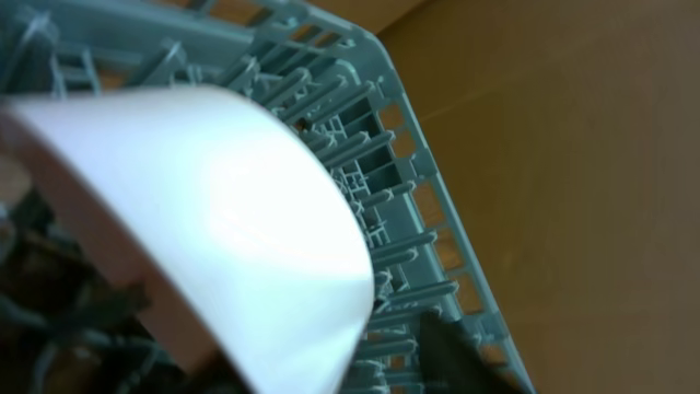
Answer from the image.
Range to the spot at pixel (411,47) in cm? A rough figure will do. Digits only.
59
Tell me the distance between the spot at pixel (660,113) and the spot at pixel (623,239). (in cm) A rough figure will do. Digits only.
17
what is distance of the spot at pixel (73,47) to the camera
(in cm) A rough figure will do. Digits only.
20
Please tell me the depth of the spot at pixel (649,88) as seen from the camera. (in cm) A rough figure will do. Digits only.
44
